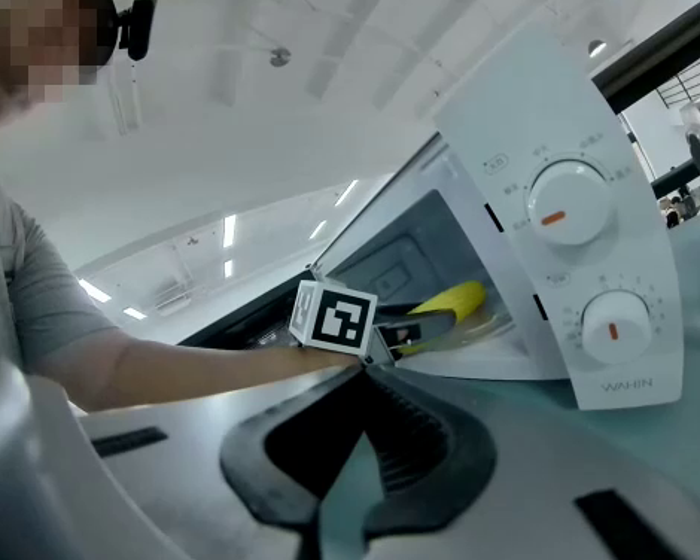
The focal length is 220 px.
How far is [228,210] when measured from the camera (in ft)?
6.624

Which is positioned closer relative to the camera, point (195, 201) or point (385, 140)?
point (195, 201)

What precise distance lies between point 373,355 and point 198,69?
9.925 ft

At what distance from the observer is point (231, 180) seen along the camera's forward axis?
6.674 ft

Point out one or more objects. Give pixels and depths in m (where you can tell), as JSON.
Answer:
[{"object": "corn", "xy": [447, 303]}, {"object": "microwave", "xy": [578, 265], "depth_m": 0.084}]

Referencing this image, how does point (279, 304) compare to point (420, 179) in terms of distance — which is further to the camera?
point (279, 304)

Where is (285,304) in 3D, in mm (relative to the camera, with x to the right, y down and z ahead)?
(-111, 43, 387)

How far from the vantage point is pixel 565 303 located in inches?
3.91

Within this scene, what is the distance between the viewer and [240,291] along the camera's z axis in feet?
21.572

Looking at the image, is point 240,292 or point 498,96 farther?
point 240,292

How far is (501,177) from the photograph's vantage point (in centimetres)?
9.8

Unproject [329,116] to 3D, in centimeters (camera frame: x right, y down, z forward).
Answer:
(-35.7, -251.3, 295.8)

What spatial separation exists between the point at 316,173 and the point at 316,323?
277.2 centimetres

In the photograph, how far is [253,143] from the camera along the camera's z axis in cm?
223.4

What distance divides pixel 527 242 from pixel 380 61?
4.165m

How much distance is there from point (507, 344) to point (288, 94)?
368.9cm

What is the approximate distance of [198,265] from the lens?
204.98 inches

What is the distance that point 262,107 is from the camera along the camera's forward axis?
2.366 meters
